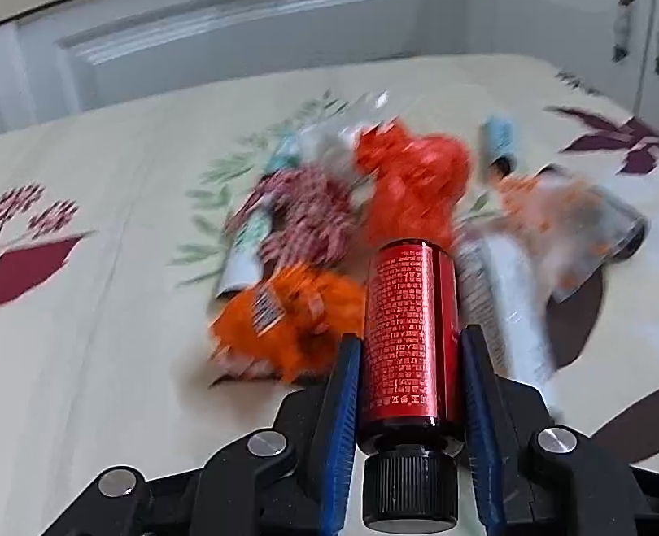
**Question:** Not the pixel distance, the real one: how far is the black screw cap @ 410,491 from the spot at 54,185?
**Answer:** 368 mm

**Question:** From where this photo was taken, how far away is the spot at 54,185?
**Answer:** 352 mm

**Question:** camera to the spot at 631,174 distance pls
**Answer:** 280 mm

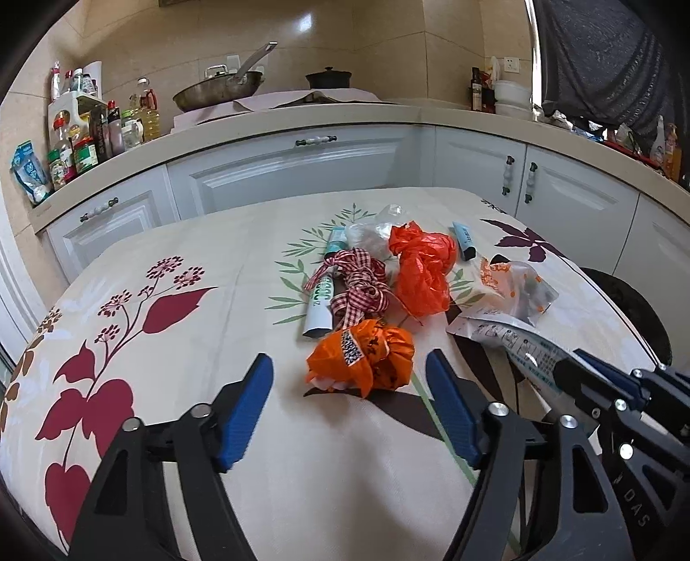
**Question:** Not the pixel distance, the real one: how far is the spot at 472,448 from the red-orange plastic bag @ 421,268?
**Answer:** 128 mm

**Question:** From where this photo was taken, how far away is the cluttered counter @ 302,117?
**Answer:** 571 mm

**Question:** camera to the crumpled orange wrapper @ 362,356 distance pls
**Answer:** 127 mm

